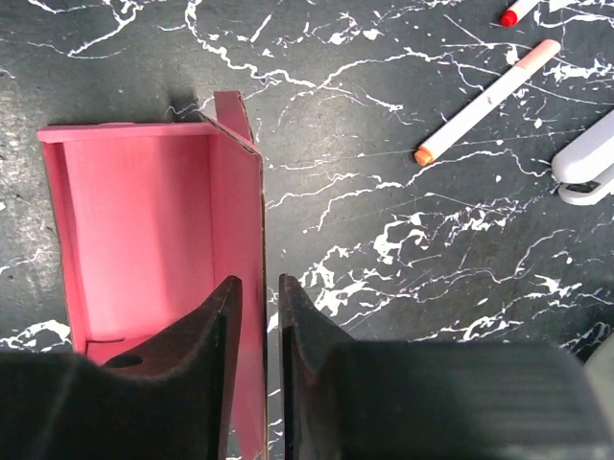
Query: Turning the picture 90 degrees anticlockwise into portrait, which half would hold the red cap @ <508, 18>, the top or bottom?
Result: Top.
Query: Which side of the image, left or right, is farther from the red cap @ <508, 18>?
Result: Left.
